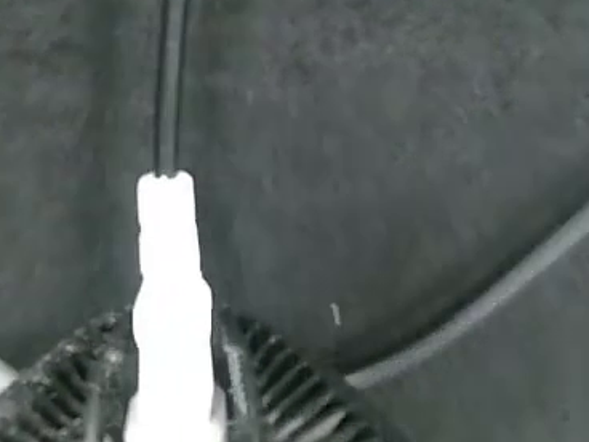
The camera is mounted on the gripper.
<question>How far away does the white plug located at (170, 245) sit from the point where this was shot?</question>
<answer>115 mm</answer>
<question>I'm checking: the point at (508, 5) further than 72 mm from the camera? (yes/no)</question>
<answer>Yes</answer>
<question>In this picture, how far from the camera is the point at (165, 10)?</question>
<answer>113 mm</answer>
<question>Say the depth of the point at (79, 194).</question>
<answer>122 mm</answer>
